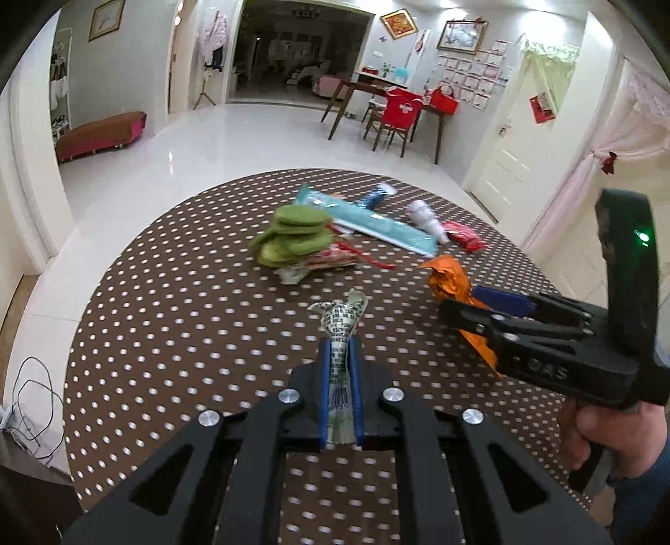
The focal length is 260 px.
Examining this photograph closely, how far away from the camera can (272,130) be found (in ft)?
8.103

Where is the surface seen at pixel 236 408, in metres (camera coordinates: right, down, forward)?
(-0.056, 0.071, 0.122)

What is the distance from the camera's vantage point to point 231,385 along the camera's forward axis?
0.131 metres

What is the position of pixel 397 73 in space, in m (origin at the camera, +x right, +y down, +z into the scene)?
(0.981, -3.393, 3.153)

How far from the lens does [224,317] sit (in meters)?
0.159

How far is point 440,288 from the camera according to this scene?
0.195 metres

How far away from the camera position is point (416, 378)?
0.159 m

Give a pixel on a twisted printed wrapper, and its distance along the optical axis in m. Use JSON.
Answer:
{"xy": [341, 323], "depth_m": 0.125}

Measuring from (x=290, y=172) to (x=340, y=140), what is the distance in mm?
2706

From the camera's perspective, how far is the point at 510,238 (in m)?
1.566

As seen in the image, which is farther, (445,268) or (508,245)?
(508,245)

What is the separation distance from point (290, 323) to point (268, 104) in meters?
4.501

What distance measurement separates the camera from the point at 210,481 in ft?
0.143

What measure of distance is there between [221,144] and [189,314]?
2429 millimetres

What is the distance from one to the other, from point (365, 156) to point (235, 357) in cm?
261.4

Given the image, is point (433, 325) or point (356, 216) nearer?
point (433, 325)

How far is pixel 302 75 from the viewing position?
159.66 inches

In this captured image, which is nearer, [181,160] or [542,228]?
[542,228]
